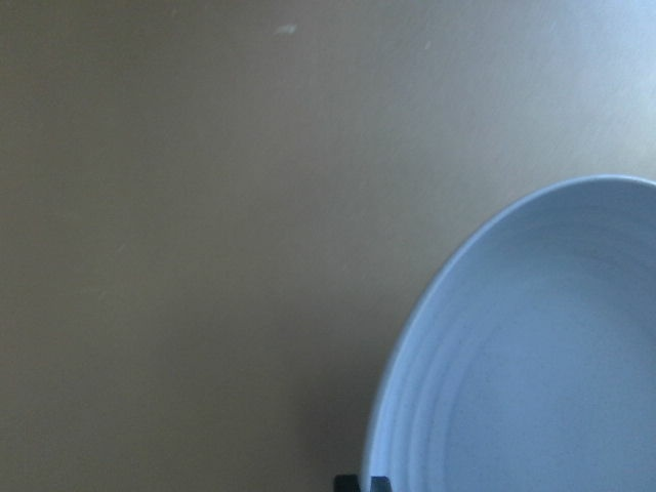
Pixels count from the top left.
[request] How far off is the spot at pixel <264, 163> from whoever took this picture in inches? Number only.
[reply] 9.2
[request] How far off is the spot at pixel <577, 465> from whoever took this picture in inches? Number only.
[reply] 8.0
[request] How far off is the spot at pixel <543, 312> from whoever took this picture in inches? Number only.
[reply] 8.0
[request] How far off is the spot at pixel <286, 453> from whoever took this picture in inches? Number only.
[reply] 8.8
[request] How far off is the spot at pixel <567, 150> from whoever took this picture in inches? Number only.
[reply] 12.7
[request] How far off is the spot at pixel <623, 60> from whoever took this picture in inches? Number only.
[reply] 13.9
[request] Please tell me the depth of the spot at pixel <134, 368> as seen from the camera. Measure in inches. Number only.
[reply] 7.9
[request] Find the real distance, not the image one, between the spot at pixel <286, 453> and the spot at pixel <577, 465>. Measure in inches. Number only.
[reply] 5.0
